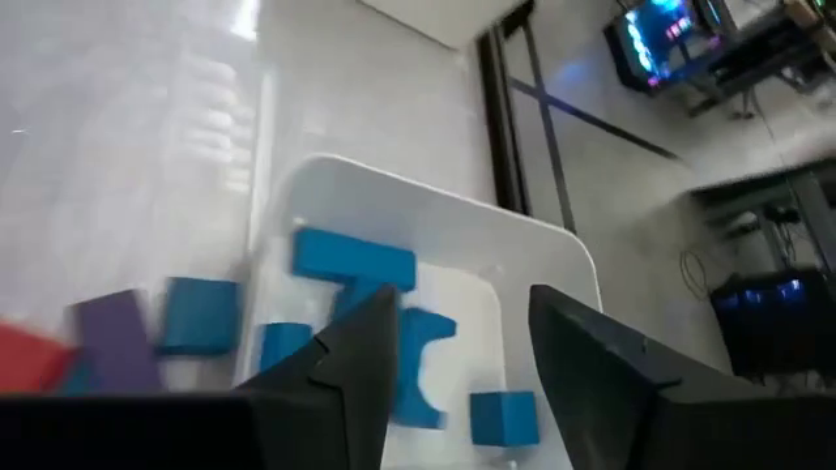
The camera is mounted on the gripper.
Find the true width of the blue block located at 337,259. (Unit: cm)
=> 2.5
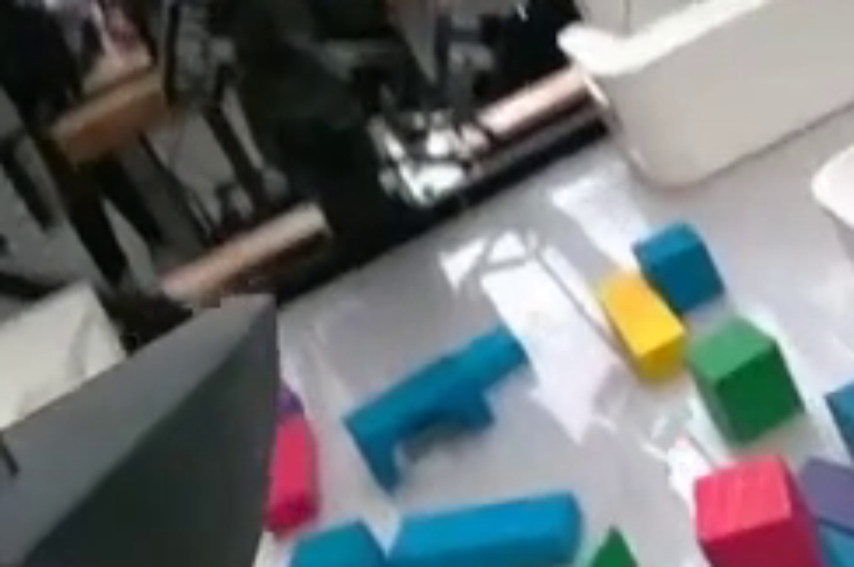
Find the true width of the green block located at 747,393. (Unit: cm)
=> 3.1
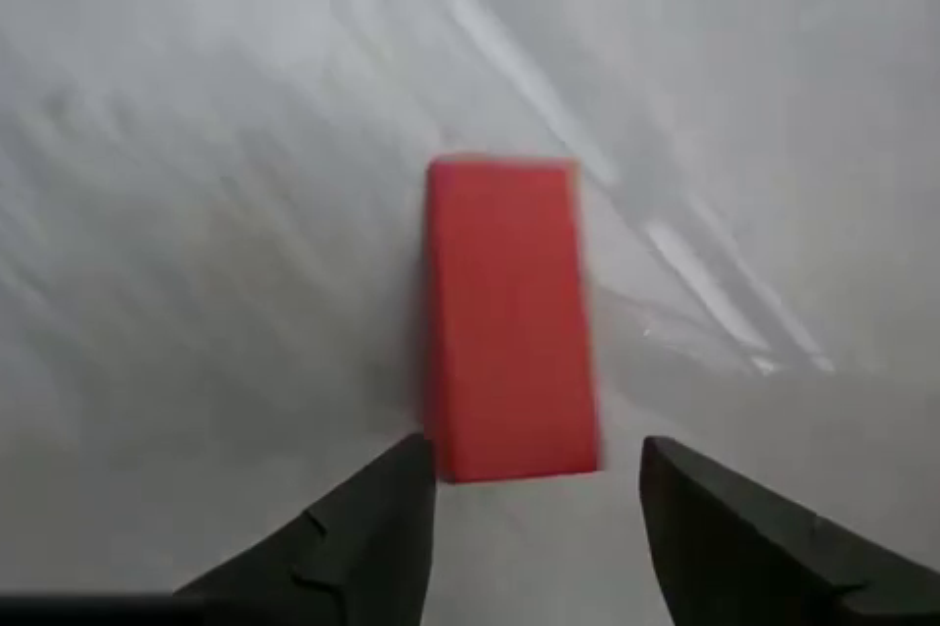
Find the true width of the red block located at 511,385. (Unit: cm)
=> 2.7
